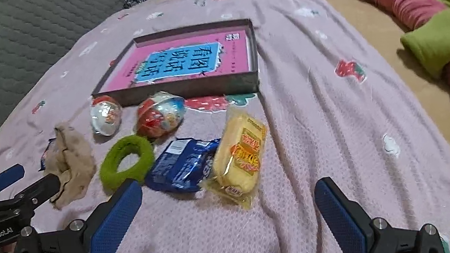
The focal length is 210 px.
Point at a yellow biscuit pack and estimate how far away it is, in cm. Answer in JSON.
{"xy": [234, 178], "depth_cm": 17.4}
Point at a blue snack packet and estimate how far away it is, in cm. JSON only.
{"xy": [186, 160], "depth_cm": 19.9}
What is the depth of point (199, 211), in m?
0.18
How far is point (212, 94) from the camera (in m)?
0.32
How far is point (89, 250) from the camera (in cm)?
5.1
